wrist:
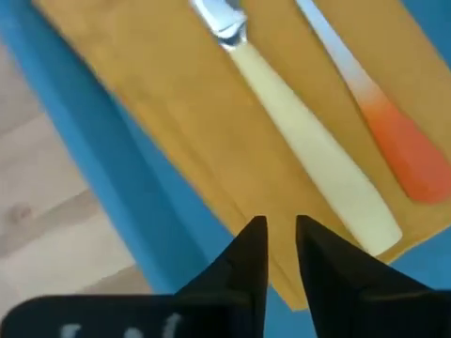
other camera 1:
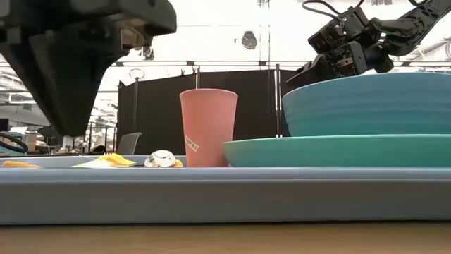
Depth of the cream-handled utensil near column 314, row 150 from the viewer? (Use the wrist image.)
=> around 12.4 centimetres
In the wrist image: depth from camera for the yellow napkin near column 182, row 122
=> around 13.9 centimetres
